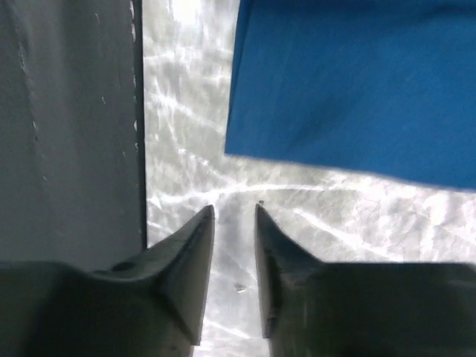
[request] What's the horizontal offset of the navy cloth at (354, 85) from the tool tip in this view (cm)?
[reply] 7.0 to the right
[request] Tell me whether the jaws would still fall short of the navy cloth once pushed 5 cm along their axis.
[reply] yep
